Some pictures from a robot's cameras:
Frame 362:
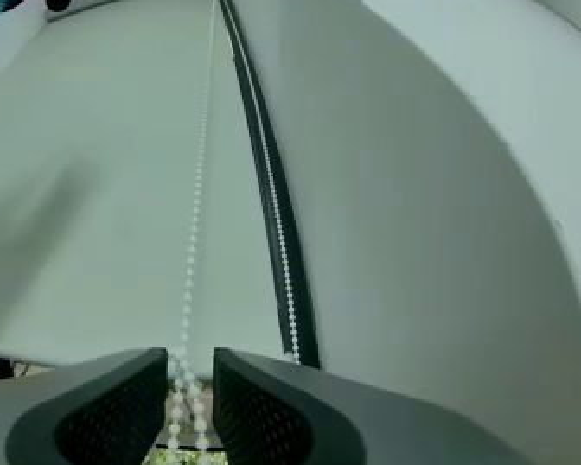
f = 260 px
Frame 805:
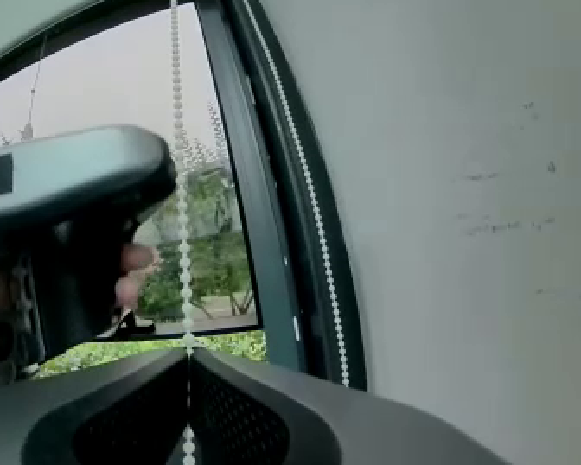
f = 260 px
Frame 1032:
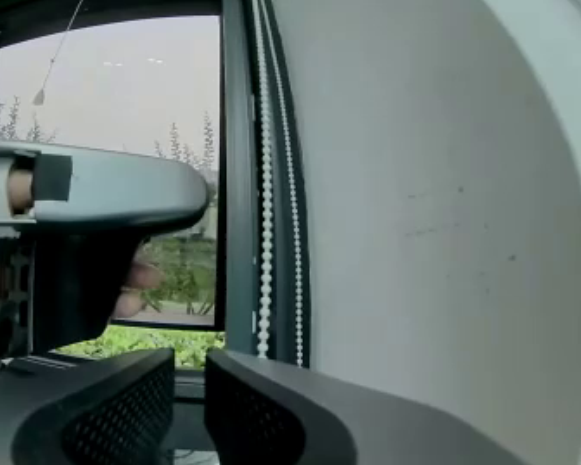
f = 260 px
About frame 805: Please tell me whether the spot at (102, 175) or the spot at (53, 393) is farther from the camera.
The spot at (102, 175).
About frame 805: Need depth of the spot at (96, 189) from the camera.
3.0 inches.
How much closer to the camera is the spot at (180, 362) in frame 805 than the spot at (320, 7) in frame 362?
2.6 inches.
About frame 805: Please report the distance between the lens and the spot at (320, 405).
2.8 inches.
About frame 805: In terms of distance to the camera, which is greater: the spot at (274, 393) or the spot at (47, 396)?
The spot at (274, 393).
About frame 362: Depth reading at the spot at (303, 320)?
10.1 inches.
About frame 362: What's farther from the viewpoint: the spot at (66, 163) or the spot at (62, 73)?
The spot at (62, 73).
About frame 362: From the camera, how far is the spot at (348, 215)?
7.2 inches.
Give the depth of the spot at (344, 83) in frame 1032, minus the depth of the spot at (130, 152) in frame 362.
-4.4 inches.
